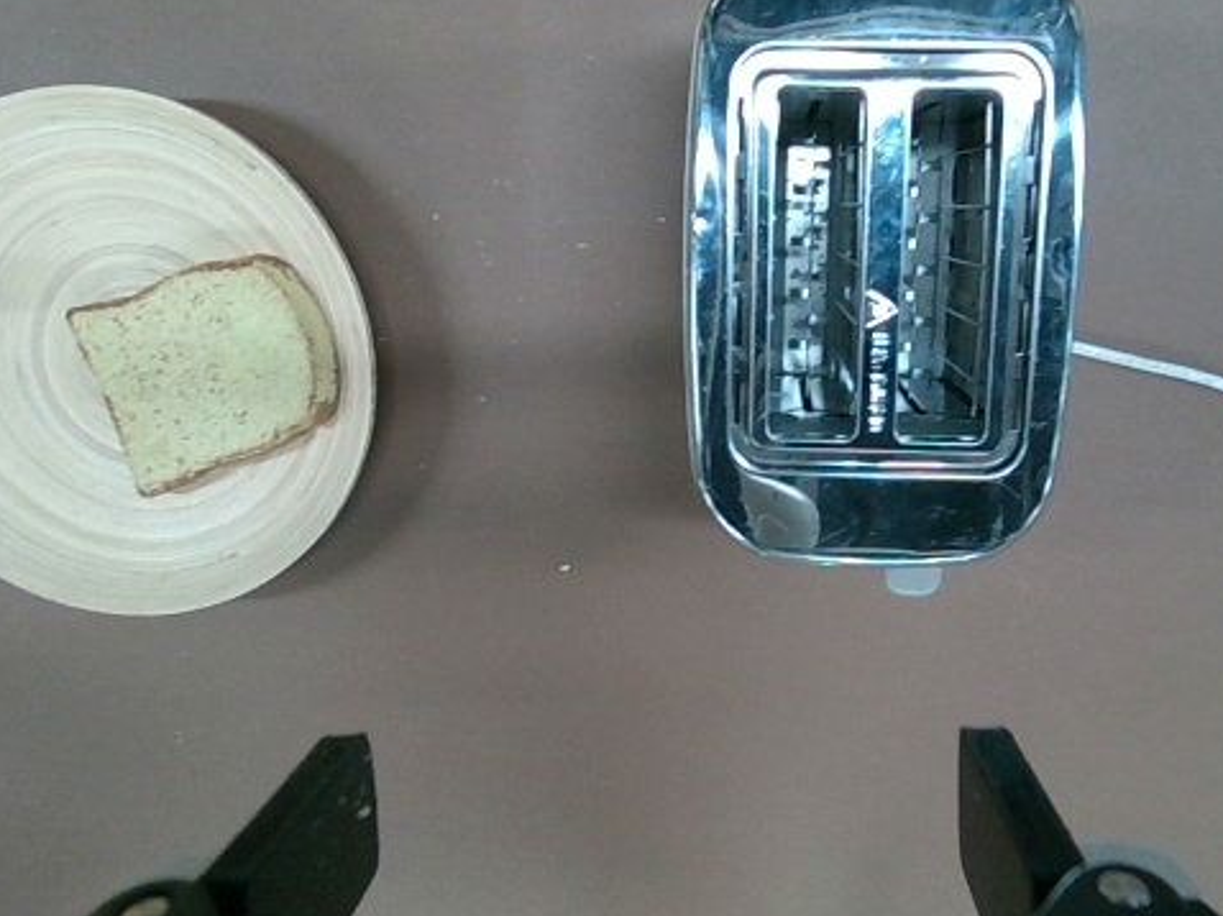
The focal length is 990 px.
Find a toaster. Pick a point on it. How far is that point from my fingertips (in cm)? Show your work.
Where the fingertips would meet: at (667, 748), depth ≈ 16.4 cm
Toaster: at (889, 142), depth ≈ 38.0 cm
Forward = object depth - fingertip depth = 38.0 - 16.4 = 21.6 cm
Right of the fingertips ≈ 7.1 cm
Down from the fingertips ≈ -15.4 cm
Straight-line distance = √(forward² + right² + down²) = √(21.6² + 7.1² + (-15.4)²) = 27.5 cm
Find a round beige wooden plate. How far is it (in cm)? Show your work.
Location: (57, 198)
Edge pixels: (140, 93), (140, 612)
Size in the image = 612 - 93 = 519 px
Real size ≈ 30.1 cm
Distance from the camera = focal length · real size / size in the image = 990 · 30.1 / 519 = 57.4 cm
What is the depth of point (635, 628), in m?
0.609
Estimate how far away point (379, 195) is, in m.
0.570
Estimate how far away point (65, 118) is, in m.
0.535
